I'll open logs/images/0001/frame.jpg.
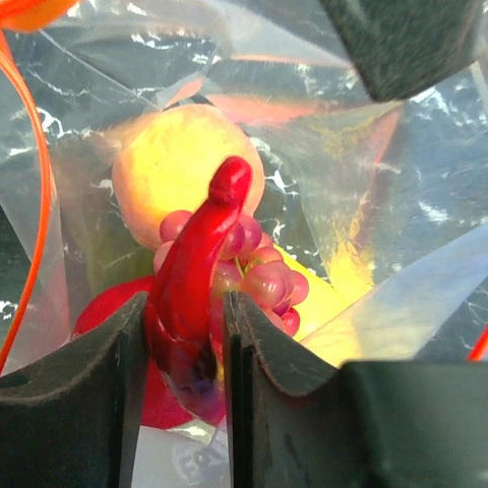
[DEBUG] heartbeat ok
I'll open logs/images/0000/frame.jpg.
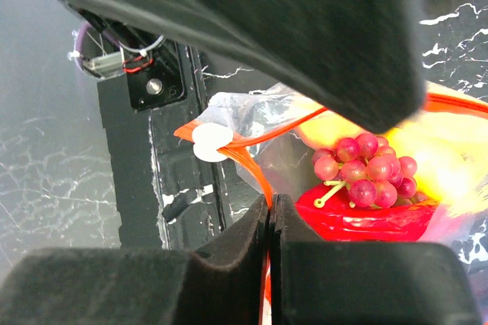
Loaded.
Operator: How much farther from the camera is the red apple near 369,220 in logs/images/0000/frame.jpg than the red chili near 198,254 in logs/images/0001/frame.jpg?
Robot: 7.3 cm
